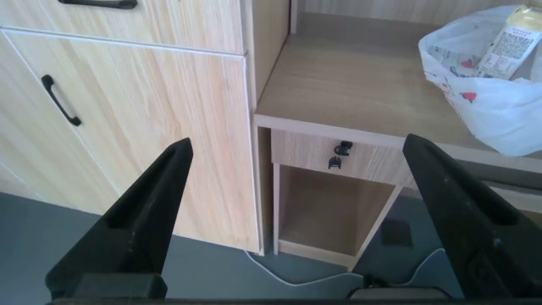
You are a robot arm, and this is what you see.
Of point (356,276) and the white shopping bag at pixel (495,93), the one nearer the lens is the white shopping bag at pixel (495,93).
From where the picture was taken, point (508,23) is about 48.0 cm away.
In the real scene, the white shopping bag at pixel (495,93) and point (508,23) are separated by 17.6 cm, point to point.
From where the picture was taken, point (345,146) is about 50.9 cm away.
